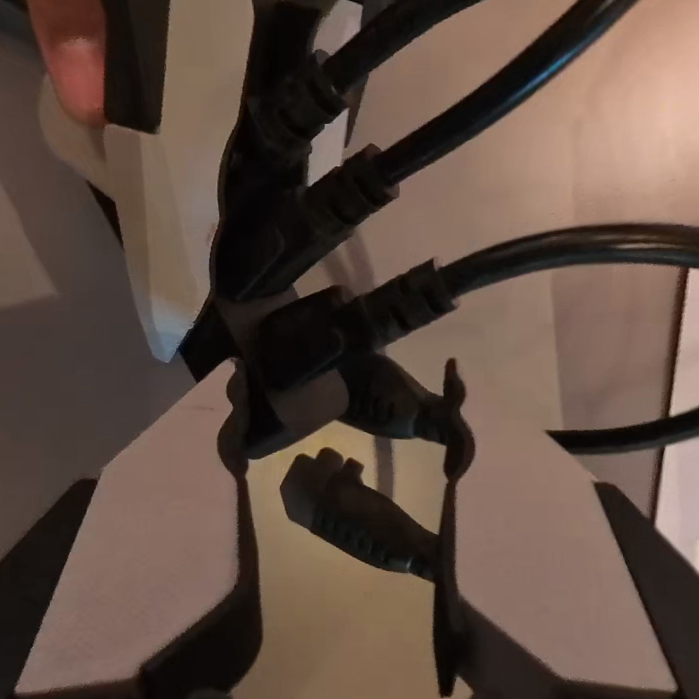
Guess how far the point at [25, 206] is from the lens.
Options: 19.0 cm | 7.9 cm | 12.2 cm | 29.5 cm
19.0 cm
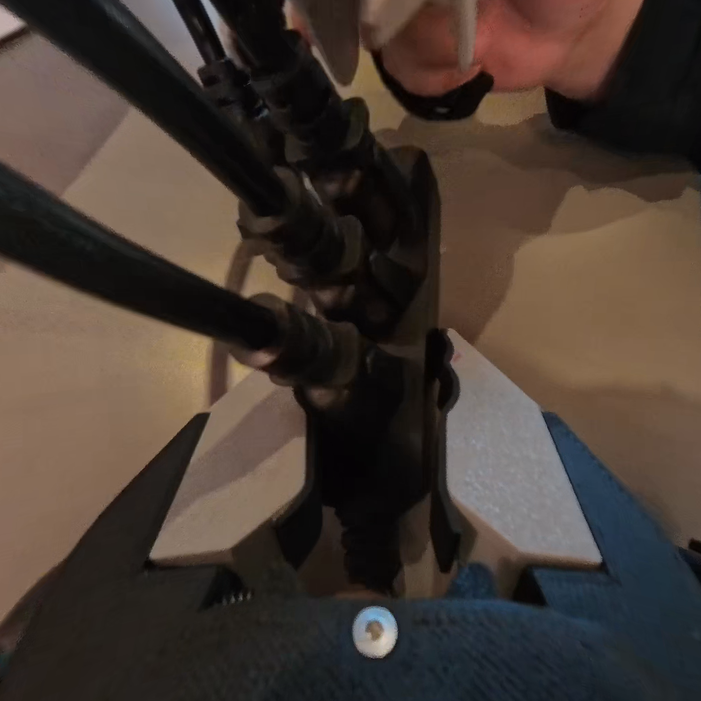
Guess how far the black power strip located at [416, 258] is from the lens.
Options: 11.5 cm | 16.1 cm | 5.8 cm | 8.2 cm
11.5 cm
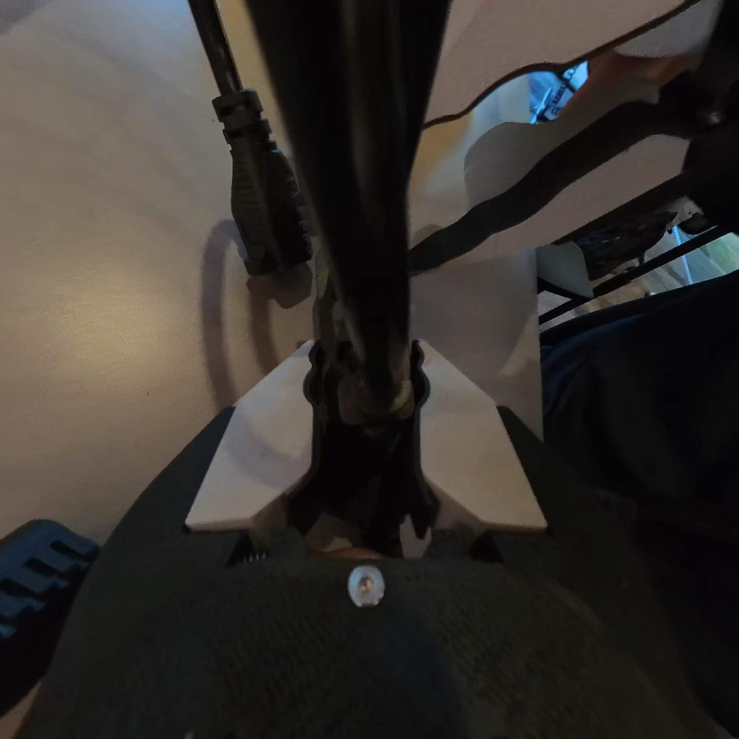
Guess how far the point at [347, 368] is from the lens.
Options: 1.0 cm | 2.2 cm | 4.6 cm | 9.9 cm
9.9 cm
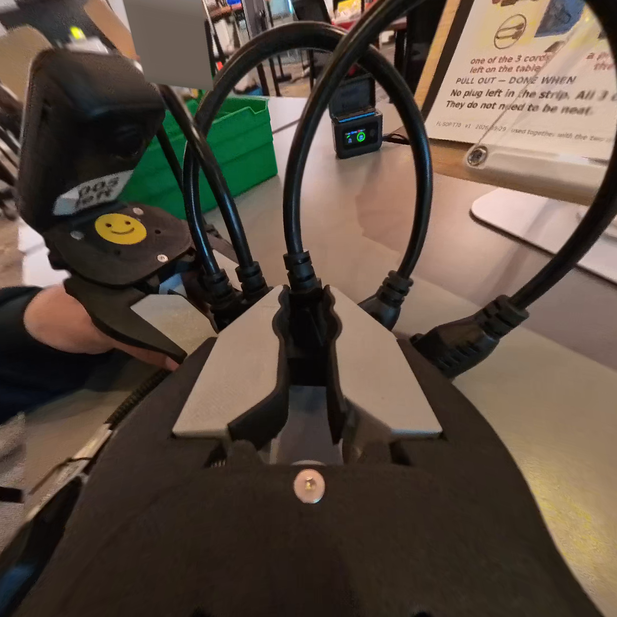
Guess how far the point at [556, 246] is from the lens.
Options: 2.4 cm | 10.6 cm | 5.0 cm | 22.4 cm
22.4 cm
